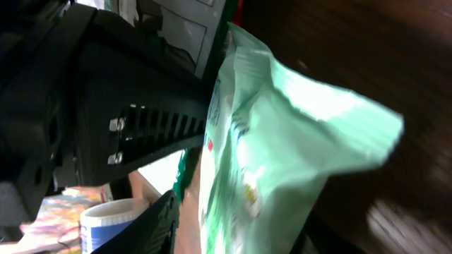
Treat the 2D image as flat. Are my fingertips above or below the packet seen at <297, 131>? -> below
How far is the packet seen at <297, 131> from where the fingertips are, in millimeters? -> roughly 45 millimetres
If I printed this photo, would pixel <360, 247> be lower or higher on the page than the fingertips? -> lower
